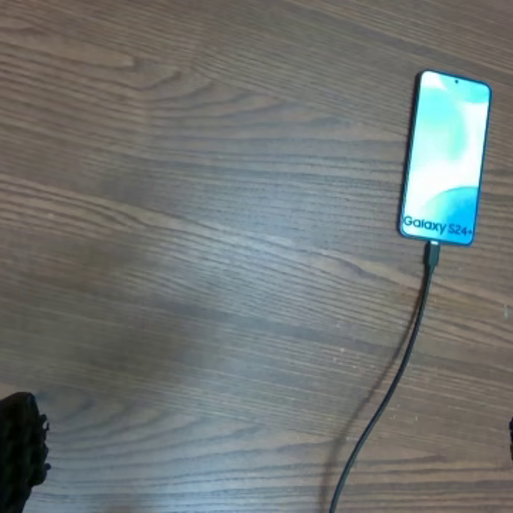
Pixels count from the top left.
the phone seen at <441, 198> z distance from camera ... 17 inches
